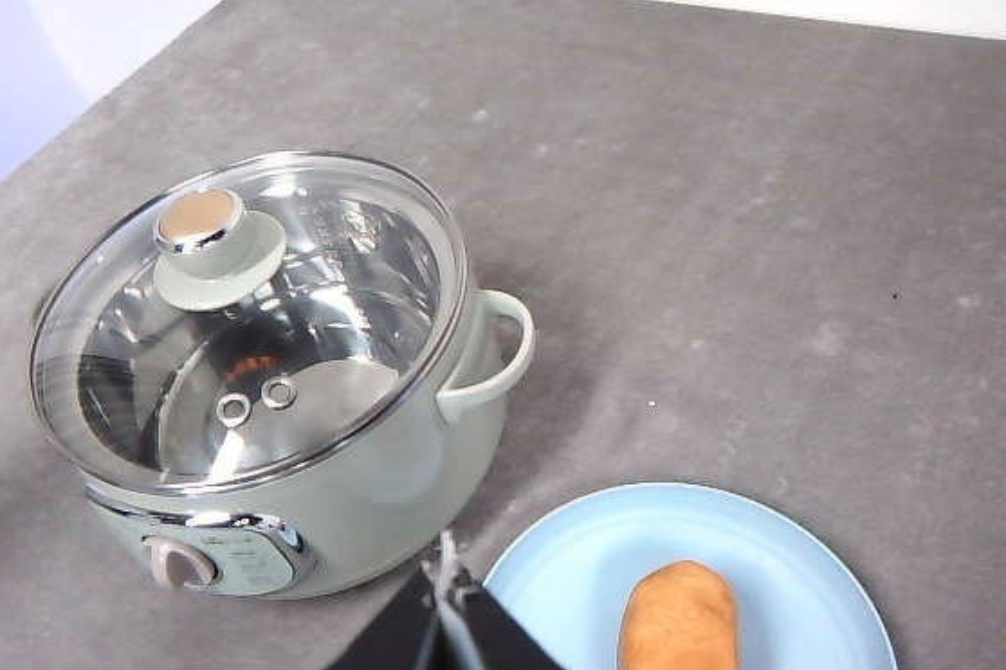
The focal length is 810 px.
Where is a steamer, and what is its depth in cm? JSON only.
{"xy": [393, 483], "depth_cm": 39.9}
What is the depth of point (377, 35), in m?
0.835
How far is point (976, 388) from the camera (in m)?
0.461
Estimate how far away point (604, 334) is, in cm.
54.2
